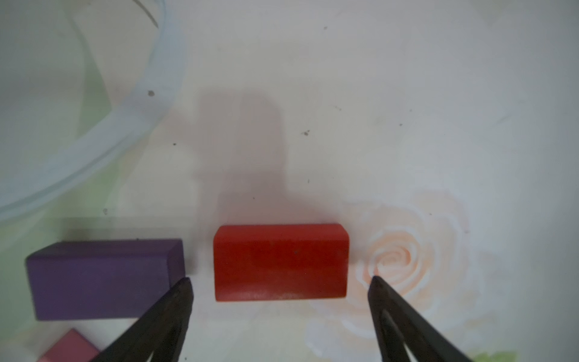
Q1. how much sideways and how much vertical for the gripper to target the purple block near (91, 279)
[A] right: 0.09 m, up: 0.01 m
[B] left: 0.09 m, up: 0.01 m
A1. [B]

Q2. my fingertips and the pink block near (73, 348): how far apart?
[A] 0.06 m
[B] 0.12 m
A2. [B]

Q3. According to the camera on the gripper, do we move up or down to point at the red block near (272, 261)?
[A] down
[B] up
A3. [B]

